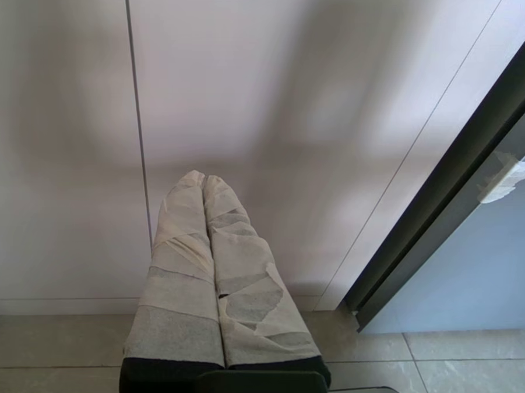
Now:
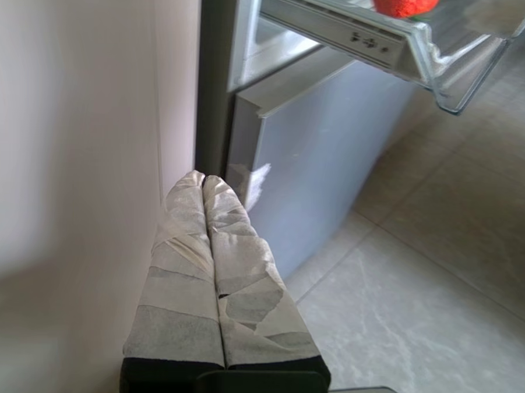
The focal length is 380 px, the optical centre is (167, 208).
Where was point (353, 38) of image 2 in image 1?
out of view
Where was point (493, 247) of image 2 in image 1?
out of view
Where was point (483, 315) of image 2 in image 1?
out of view
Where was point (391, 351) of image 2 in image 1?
[491, 369]
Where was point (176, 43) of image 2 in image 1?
out of view
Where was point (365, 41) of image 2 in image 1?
out of view
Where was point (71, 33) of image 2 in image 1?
out of view
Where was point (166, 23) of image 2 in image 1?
out of view
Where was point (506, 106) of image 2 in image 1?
out of view
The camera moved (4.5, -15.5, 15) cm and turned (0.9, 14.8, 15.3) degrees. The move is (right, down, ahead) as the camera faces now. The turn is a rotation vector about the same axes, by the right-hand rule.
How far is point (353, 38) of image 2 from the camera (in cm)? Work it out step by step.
Match in image 1: out of view, so can't triangulate
Depth by eye ≈ 41.0 cm
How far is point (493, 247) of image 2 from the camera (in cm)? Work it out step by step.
Match in image 1: out of view, so can't triangulate
Depth by eye ≈ 123.3 cm
